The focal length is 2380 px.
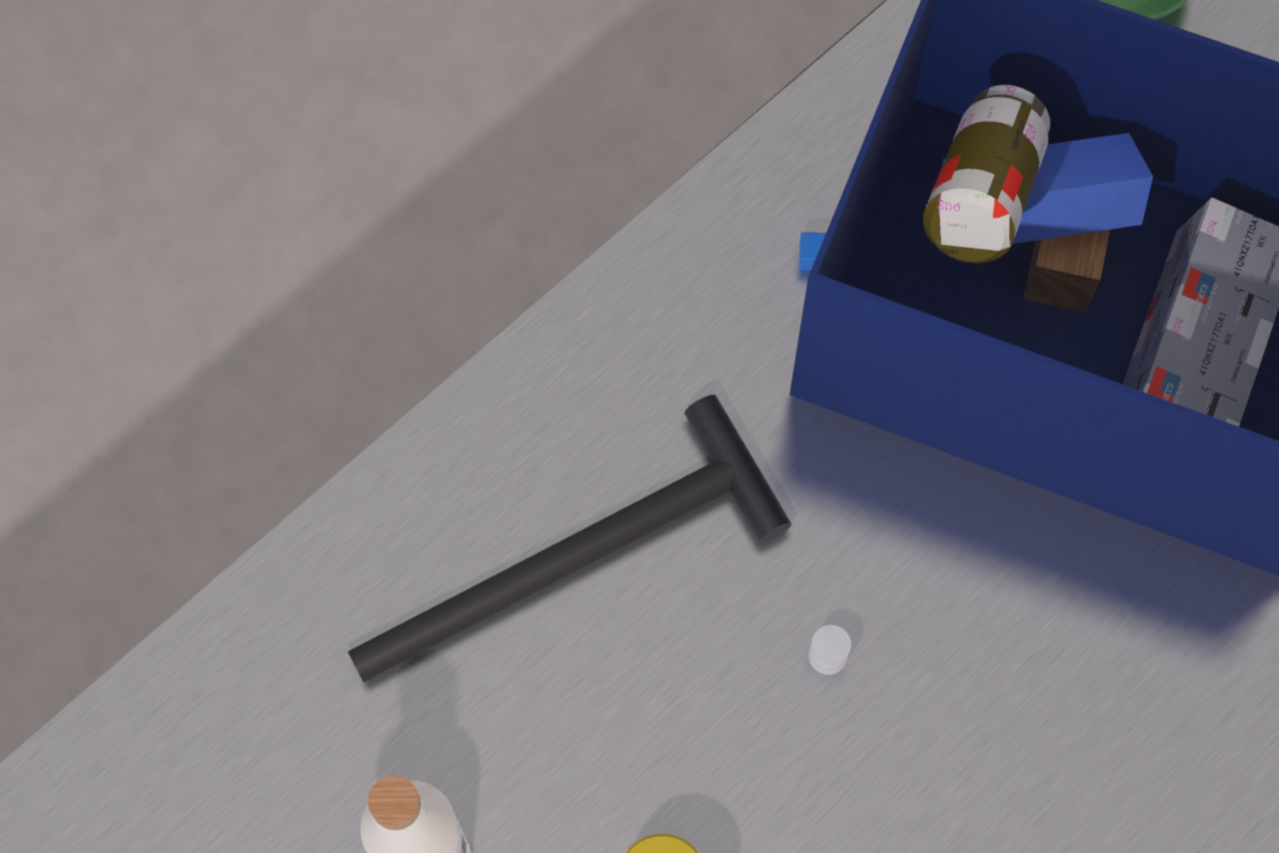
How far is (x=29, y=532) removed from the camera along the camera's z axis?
2410 millimetres

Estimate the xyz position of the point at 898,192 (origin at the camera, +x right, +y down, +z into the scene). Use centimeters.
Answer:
(19.4, -17.6, 178.6)

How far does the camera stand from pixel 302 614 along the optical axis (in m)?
1.684

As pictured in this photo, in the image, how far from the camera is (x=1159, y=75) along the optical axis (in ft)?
5.386

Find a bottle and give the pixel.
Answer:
(410,819)

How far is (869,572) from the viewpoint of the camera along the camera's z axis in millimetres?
1692

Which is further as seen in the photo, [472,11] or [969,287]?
[472,11]

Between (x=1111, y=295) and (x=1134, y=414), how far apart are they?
250 mm

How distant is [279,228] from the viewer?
2.520 m

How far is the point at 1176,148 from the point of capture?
1.723 metres

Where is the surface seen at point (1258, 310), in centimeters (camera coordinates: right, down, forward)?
(43.6, -8.2, 167.8)

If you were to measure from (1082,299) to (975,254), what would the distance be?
185 millimetres

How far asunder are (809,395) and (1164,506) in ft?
0.862

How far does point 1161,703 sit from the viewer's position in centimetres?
166.0

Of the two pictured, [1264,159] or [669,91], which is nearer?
[1264,159]

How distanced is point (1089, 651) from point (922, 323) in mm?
300

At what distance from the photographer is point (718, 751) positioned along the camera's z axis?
5.414 ft

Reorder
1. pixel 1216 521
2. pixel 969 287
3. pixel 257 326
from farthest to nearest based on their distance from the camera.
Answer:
pixel 257 326, pixel 969 287, pixel 1216 521

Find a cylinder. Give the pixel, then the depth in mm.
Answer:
(829, 649), 1639 mm
